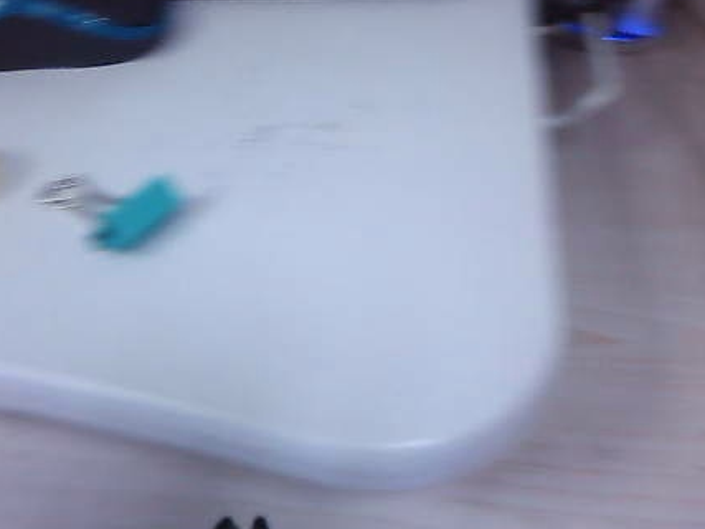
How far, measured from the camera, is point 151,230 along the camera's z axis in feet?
0.751

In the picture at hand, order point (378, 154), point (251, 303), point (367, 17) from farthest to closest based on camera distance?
point (367, 17), point (378, 154), point (251, 303)

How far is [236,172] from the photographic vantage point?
249mm

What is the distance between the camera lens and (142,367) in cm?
19.2

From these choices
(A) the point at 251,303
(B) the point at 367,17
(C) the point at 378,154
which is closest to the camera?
(A) the point at 251,303

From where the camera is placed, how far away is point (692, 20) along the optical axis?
0.427 m

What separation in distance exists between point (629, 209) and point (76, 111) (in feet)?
0.738

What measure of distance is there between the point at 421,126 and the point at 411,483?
0.440ft

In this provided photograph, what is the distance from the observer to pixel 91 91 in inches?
11.47

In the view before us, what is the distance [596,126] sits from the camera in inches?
14.13

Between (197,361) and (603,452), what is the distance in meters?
0.128

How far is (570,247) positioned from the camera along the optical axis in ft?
0.986

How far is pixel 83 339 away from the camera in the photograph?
199mm

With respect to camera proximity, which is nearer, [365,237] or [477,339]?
[477,339]

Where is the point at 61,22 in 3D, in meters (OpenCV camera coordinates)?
(-0.114, -0.095, 0.289)

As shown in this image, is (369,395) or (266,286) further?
(266,286)

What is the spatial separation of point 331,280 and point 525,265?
2.17 inches

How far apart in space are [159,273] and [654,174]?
224mm

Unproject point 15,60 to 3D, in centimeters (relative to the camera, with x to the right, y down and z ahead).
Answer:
(-13.7, -8.3, 29.9)

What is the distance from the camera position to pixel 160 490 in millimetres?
229

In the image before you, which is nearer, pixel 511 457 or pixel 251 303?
pixel 251 303

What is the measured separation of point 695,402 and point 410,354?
112 mm

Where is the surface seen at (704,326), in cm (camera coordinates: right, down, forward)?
(12.2, 2.1, 27.0)
